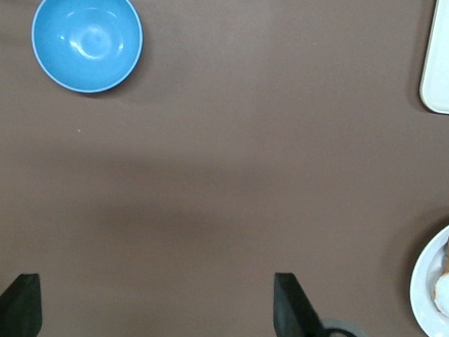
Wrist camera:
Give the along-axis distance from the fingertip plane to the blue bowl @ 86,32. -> 36.5 cm
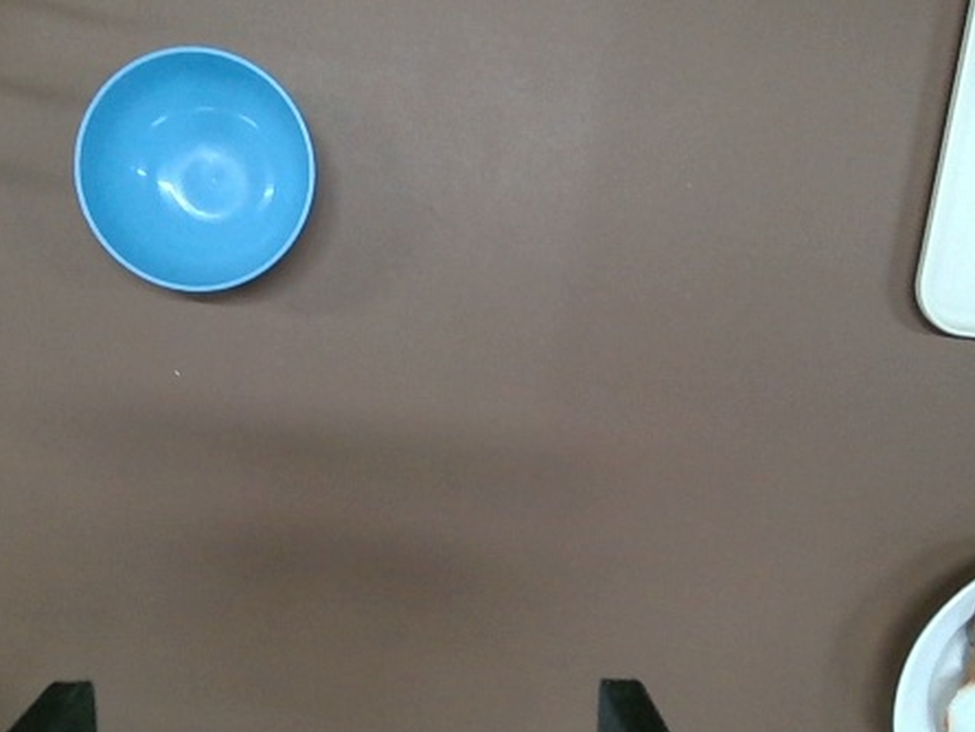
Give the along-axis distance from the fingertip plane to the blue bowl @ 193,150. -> 36.0 cm
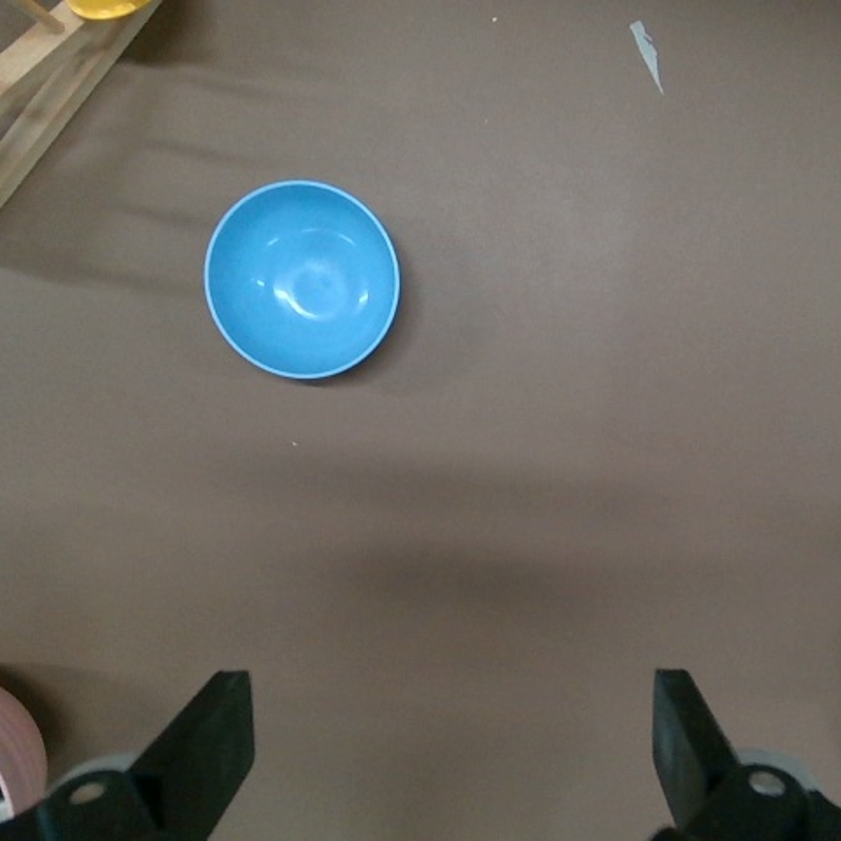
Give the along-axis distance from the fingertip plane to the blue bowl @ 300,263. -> 35.1 cm
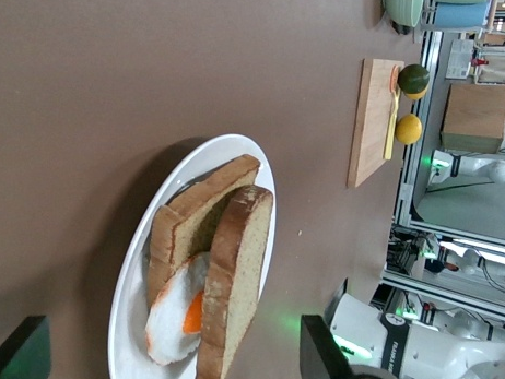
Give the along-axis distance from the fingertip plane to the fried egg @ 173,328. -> 12.6 cm
